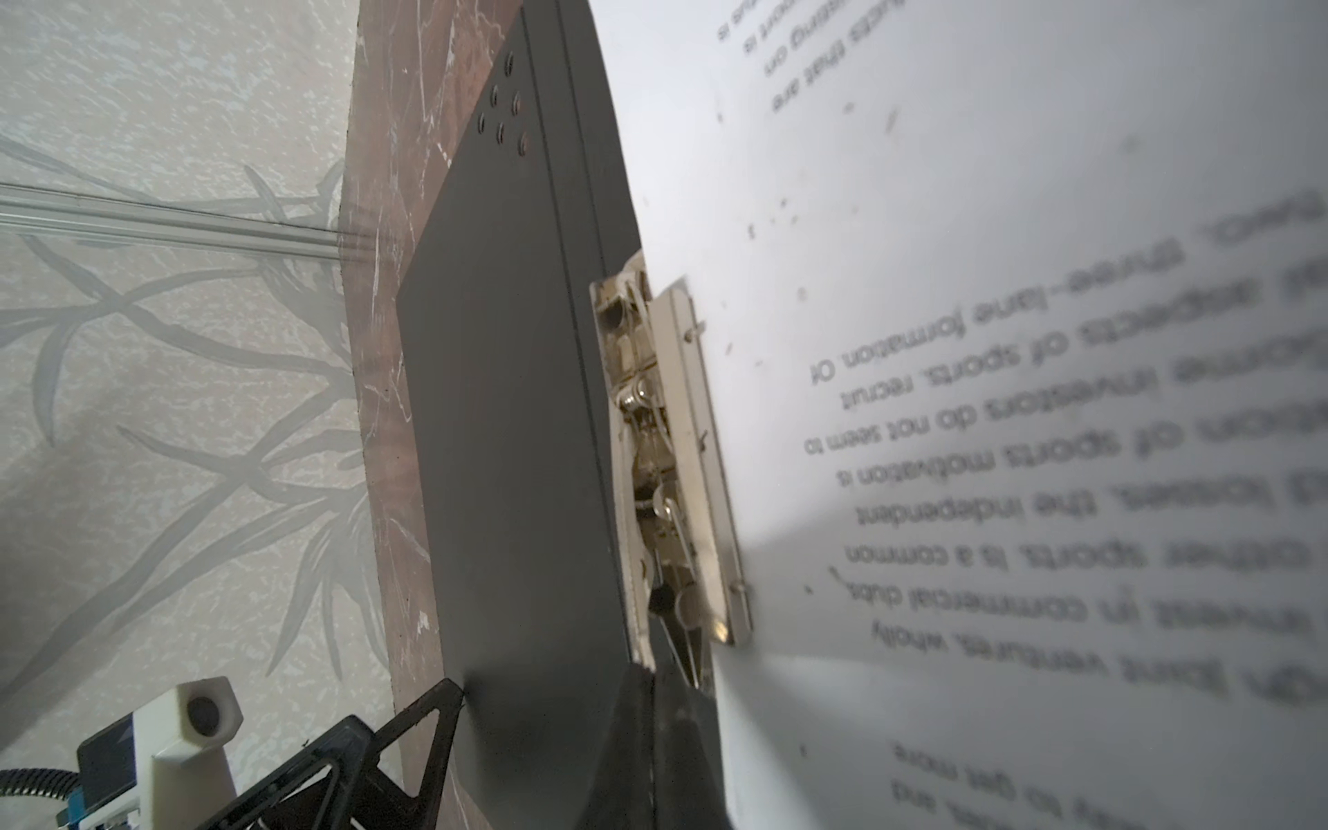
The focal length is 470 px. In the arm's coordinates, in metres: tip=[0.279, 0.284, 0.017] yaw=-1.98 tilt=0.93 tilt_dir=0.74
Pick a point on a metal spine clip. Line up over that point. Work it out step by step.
Metal spine clip: pixel (668, 460)
Where the gripper would land: (693, 655)
Offset right in the picture ≈ -0.009 m
Offset up in the picture ≈ 0.040 m
Picture right, in the arm's axes = (cos(yaw), sin(yaw)) = (cos(-1.98), sin(-1.98)) = (-0.398, -0.917)
Picture up, in the arm's axes = (-sin(yaw), cos(yaw)) = (0.917, -0.398)
Move = offset right × picture right + offset up × picture up = -0.009 × (-0.398, -0.917) + 0.040 × (0.917, -0.398) = (0.040, -0.008) m
Goal = tip + move = (0.279, 0.284) + (0.040, -0.008) = (0.319, 0.276) m
Length of the move = √(0.040² + (-0.008)²) = 0.041 m
Lined up already (within 0.02 m)? 0.041 ≥ 0.02, so no
